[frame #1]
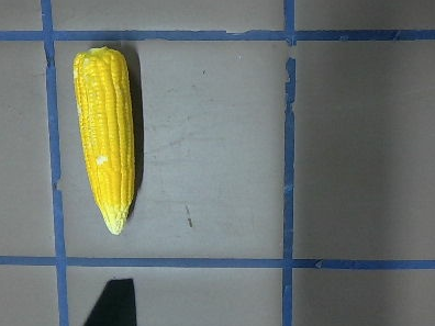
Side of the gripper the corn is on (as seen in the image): left
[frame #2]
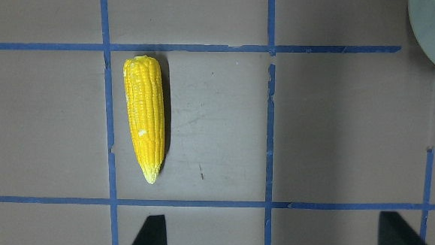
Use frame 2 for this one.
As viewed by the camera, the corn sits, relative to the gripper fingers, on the left.
